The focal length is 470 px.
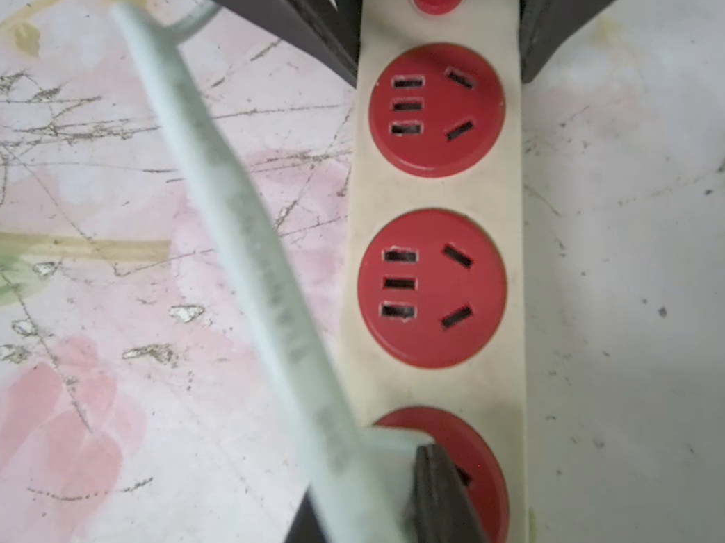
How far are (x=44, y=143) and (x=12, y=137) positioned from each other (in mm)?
17

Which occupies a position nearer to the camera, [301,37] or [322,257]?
[301,37]

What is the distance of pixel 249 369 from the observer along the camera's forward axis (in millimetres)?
161

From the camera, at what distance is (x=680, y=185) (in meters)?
0.136

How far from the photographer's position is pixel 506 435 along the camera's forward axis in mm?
108

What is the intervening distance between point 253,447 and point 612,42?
16.9 centimetres

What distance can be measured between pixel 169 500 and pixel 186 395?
0.098 feet

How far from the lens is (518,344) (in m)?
0.110

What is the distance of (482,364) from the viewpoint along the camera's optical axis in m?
0.110

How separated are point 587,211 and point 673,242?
2.5 cm

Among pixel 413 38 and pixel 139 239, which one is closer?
pixel 413 38

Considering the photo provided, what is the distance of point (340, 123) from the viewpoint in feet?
0.536

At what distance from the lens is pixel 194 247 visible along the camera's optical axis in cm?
17.0

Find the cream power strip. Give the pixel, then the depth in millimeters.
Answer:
[438,201], 117 millimeters

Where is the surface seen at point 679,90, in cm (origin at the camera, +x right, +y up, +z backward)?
(10.0, 5.3, -13.8)

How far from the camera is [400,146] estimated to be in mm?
119

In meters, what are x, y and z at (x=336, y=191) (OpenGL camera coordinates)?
(-0.009, 0.027, -0.161)

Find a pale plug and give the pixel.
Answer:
[395, 464]

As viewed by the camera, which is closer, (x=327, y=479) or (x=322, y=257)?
(x=327, y=479)
